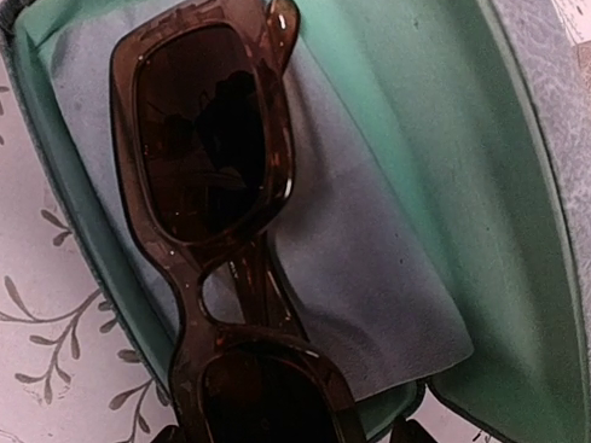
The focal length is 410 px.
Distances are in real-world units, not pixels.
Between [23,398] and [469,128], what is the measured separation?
0.130m

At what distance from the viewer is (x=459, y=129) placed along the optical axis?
0.244 feet

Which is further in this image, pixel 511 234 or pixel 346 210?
pixel 346 210

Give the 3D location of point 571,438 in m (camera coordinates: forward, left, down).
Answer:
(0.062, -0.056, 0.043)

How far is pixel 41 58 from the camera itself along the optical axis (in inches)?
3.53

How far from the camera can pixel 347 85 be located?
9.7cm

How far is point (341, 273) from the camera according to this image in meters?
0.105

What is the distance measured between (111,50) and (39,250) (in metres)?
0.059

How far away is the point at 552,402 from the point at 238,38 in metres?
0.105

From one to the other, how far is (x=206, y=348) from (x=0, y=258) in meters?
0.063

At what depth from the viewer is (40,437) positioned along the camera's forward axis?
0.092 metres

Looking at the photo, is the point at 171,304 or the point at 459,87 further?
the point at 171,304

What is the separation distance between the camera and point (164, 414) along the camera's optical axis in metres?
0.106

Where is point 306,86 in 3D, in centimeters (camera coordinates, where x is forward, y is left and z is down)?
(9.6, -0.3, -3.3)

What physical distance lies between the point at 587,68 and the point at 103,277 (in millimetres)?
218

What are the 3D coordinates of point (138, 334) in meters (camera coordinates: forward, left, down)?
(0.090, 0.037, 0.027)

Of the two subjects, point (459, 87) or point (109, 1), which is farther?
point (109, 1)

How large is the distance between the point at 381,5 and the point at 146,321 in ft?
0.301

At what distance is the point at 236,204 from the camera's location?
8.5 centimetres

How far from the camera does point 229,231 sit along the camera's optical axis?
0.084m

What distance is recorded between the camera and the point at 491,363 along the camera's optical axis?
0.097 metres
